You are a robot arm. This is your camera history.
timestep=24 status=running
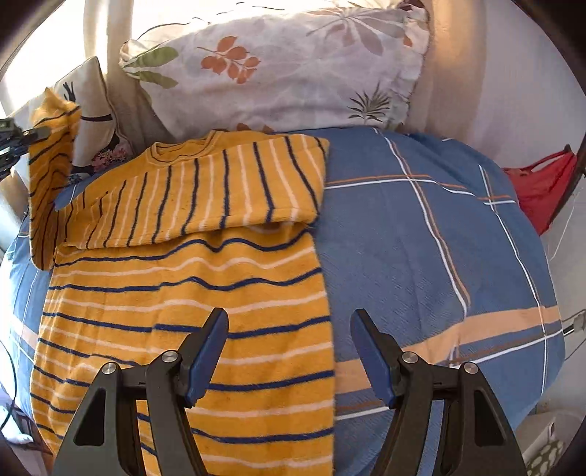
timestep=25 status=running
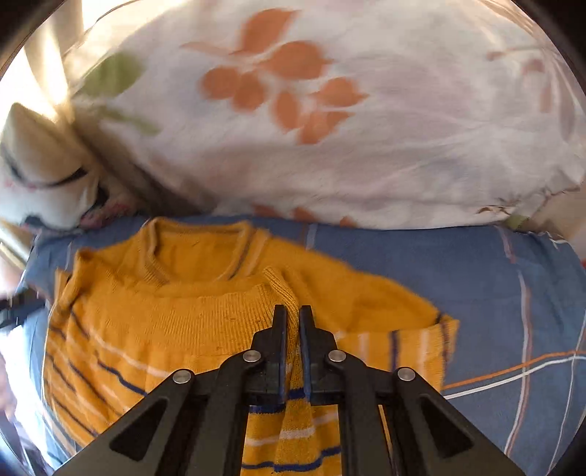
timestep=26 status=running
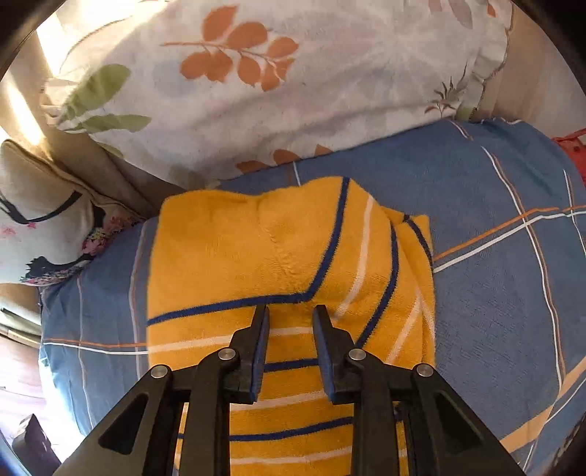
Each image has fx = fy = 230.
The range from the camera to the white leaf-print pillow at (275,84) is 133 mm.
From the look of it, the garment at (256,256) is 126 mm from the camera.
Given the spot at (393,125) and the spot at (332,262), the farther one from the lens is the spot at (393,125).
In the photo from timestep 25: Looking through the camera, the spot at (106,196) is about 232 mm away.
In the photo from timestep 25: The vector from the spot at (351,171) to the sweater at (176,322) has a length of 167 mm.
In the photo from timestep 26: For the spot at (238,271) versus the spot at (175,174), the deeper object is the spot at (175,174).
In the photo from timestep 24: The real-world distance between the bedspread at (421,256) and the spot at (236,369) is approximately 199 mm.
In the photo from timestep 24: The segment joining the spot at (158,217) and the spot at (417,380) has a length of 272 mm.
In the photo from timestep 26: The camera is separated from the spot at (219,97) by 134 mm.
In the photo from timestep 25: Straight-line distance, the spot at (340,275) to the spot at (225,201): 144 mm.
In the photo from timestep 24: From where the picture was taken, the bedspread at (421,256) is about 200 mm away.
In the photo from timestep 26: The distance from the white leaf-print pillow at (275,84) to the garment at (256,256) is 128 mm.
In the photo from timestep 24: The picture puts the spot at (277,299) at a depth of 179 mm.
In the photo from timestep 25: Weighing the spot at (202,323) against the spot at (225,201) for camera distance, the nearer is the spot at (202,323).
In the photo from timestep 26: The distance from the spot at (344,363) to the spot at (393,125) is 229 mm.
